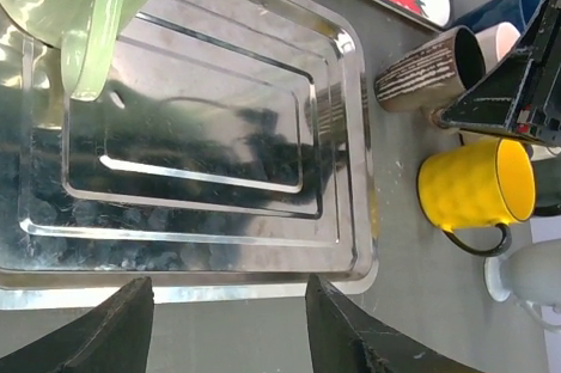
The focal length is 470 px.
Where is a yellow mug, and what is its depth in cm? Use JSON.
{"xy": [473, 185], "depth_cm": 44.9}
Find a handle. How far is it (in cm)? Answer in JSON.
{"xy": [87, 49], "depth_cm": 23.3}
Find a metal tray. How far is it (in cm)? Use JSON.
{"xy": [212, 177], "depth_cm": 33.6}
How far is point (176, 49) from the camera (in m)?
0.33
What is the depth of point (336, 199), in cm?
41.6
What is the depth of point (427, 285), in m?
0.49
